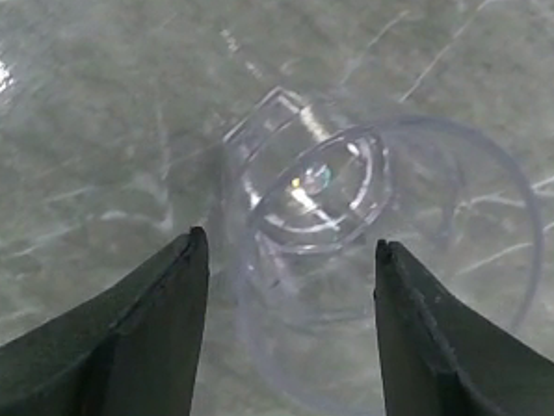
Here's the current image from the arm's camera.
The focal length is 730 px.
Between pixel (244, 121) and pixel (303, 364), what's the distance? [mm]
I'd say 104 millimeters.
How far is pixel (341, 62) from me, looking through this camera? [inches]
Looks like 10.0 inches.
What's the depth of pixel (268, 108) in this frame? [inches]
Looks like 10.0 inches.
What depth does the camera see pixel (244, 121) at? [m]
The depth is 0.254 meters.
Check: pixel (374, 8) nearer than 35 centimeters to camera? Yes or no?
yes
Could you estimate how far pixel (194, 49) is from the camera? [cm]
Close to 24.1 centimeters.
